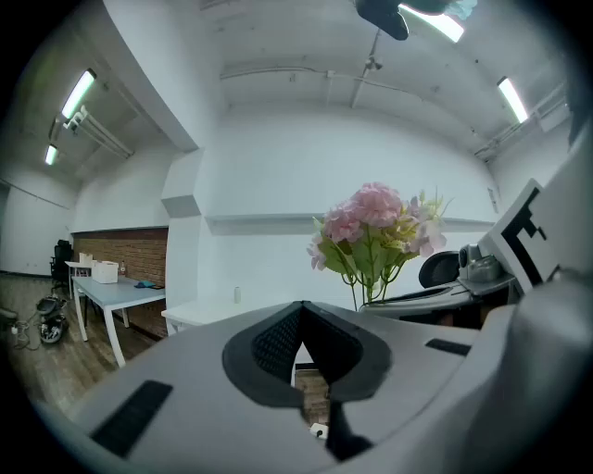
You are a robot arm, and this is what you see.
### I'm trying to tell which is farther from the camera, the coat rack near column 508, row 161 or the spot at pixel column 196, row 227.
I can't spot any coat rack.

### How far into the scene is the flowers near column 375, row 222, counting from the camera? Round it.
10 centimeters.

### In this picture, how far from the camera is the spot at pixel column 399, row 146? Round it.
126 centimeters.

